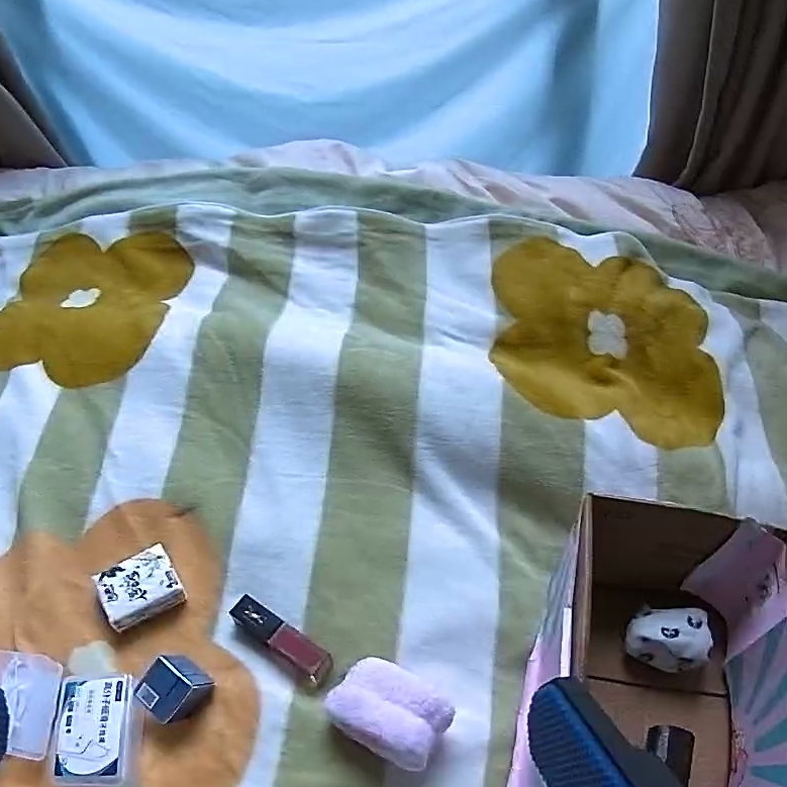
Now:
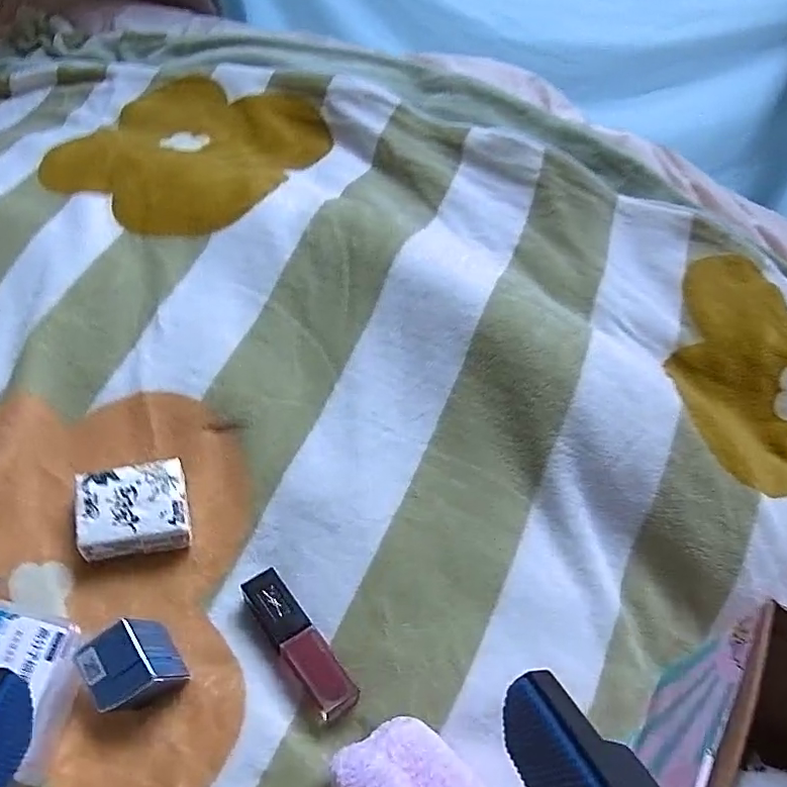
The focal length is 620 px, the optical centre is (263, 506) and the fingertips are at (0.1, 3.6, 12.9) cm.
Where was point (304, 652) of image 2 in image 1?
[286, 641]
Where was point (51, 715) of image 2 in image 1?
[130, 740]
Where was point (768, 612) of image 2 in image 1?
[587, 504]
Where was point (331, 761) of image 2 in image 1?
[325, 703]
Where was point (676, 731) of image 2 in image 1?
[557, 608]
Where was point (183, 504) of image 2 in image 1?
[173, 572]
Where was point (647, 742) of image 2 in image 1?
[547, 625]
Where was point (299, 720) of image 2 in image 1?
[297, 688]
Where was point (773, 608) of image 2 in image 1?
[590, 500]
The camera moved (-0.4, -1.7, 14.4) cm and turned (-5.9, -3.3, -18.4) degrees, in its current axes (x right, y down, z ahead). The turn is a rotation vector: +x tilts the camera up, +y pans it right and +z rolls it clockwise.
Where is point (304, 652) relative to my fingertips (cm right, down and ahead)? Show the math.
In image 1: (286, 641)
Lens distortion: small
Corrected for the turn = (286, 641) rotated by (5.9, 3.3, 18.4) degrees = (287, 583)
Parallax in y = 583 − 652 = -69 px
Pixels from centre = 583 − 506 = 77 px
Depth = (focal length × move down − pixels from centre × move ahead) ÷ parallax = (620 × (-1.7) − 77 × 14.4) ÷ (-69) = (-1054 − 1108.8) ÷ (-69) = -2162.8 ÷ (-69) = 31.3 cm
Right of the camera = (x − centre x) × depth ÷ focal length = (304 − 263) × 31.3 ÷ 620 = 2.1 cm
Down from the camera = (y − centre y) × depth ÷ focal length = (652 − 506) × 31.3 ÷ 620 = 7.4 cm
Offset = (right, down, depth) − fingertips = (2.1, 7.4, 31.3) − (0.1, 3.6, 12.9) = (2.0, 3.8, 18.4) cm
Would the fingertips close on that exact spot? no
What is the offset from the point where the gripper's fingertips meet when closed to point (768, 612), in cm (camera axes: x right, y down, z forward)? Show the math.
In image 1: (587, 504)
Lens distortion: too large to triangulate
Depth ≈ 21.2 cm
Right of the camera ≈ 23.3 cm
Down from the camera ≈ 4.9 cm
Offset = (right, down, depth) − fingertips = (23.3, 4.9, 21.2) − (0.1, 3.6, 12.9) = (23.2, 1.3, 8.3) cm
Would the fingertips close on that exact spot? no
